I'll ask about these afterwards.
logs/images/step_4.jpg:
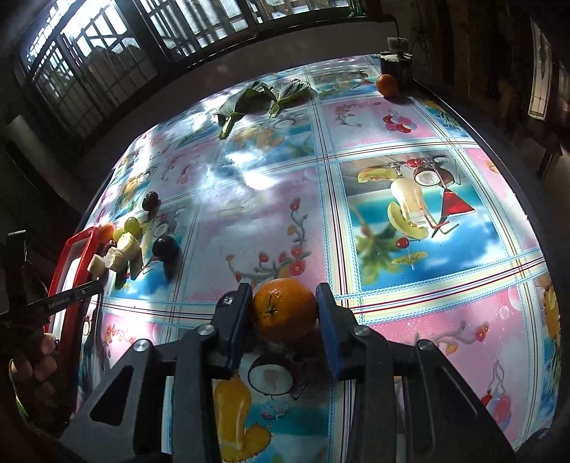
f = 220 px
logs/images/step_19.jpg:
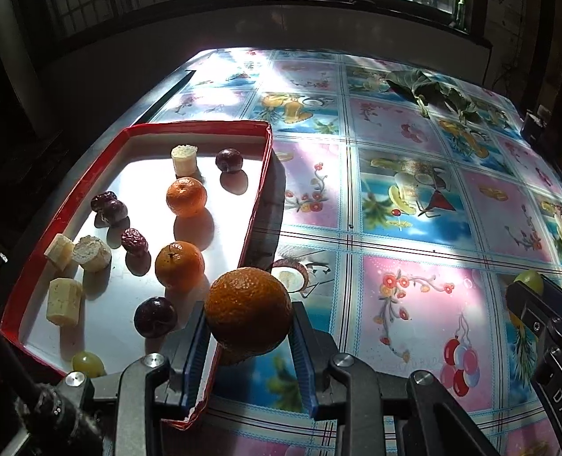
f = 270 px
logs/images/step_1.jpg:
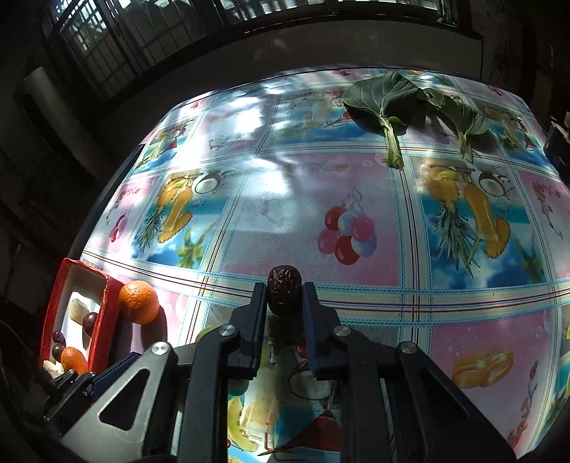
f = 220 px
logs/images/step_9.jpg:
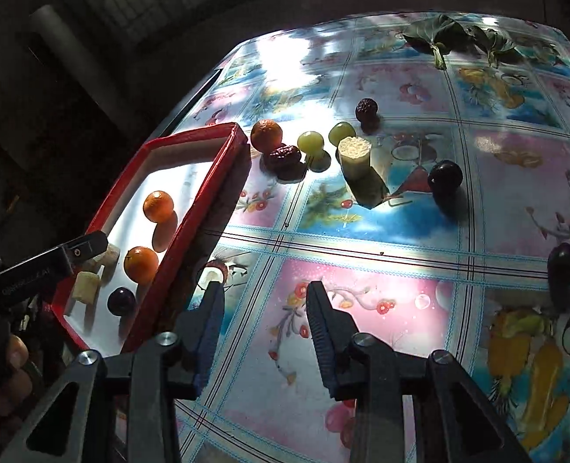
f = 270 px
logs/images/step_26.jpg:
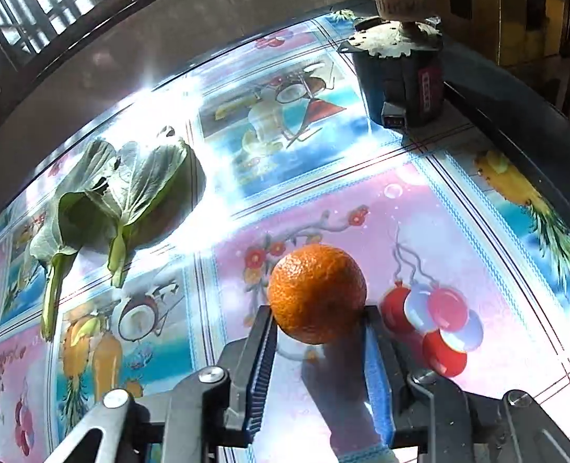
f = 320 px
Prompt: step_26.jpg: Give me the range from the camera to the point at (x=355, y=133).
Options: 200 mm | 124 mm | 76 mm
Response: 200 mm

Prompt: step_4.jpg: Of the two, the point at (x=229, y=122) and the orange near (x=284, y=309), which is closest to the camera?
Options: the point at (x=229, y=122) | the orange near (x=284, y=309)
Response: the orange near (x=284, y=309)

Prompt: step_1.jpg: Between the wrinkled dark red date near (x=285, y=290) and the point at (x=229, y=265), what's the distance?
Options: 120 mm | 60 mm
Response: 60 mm

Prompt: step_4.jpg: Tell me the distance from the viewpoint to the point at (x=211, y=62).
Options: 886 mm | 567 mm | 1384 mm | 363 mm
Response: 886 mm

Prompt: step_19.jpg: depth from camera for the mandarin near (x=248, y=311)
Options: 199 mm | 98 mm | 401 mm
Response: 98 mm

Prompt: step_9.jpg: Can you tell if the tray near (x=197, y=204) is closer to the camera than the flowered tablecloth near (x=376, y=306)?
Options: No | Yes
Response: No

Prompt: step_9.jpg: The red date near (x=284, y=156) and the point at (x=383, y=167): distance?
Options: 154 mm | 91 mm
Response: 91 mm

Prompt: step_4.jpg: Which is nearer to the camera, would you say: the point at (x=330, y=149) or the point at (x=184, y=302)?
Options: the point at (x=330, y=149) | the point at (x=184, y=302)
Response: the point at (x=184, y=302)

